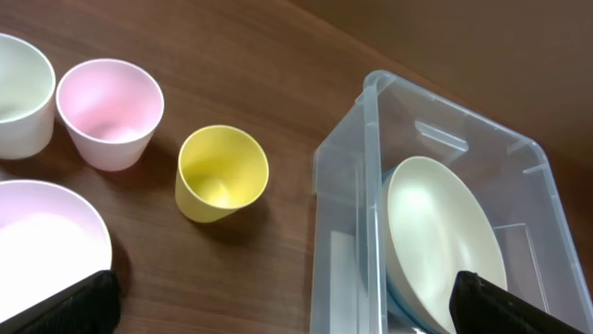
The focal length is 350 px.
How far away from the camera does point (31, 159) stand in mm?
296

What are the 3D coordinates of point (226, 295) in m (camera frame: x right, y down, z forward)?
(-0.066, 0.121, 0.326)

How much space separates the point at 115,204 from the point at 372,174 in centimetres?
23.3

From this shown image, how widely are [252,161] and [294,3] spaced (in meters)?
0.346

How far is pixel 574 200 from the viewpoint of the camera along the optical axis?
0.710 meters

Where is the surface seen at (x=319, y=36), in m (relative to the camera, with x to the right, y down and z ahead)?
(0.036, -0.205, 0.546)

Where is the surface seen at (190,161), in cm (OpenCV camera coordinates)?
(-9.8, -0.5, 31.8)

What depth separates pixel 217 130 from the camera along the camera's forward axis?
29.8cm

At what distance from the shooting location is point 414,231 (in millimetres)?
422

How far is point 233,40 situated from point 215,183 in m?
0.212

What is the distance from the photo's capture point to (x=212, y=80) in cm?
41.9

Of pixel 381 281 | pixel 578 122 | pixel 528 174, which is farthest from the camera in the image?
pixel 578 122

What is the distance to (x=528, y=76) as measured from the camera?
601 millimetres

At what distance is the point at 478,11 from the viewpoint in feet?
1.695

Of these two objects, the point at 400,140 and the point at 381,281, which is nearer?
the point at 381,281

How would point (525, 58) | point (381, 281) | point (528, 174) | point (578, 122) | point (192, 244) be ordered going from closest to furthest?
point (381, 281) < point (192, 244) < point (528, 174) < point (525, 58) < point (578, 122)

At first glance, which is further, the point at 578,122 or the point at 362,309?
the point at 578,122

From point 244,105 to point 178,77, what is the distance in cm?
8.3

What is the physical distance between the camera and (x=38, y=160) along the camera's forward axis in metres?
0.298

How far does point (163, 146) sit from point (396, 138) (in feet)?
0.888

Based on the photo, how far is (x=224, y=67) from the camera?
43.5 cm

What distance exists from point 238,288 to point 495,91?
579 mm

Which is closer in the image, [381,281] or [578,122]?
[381,281]
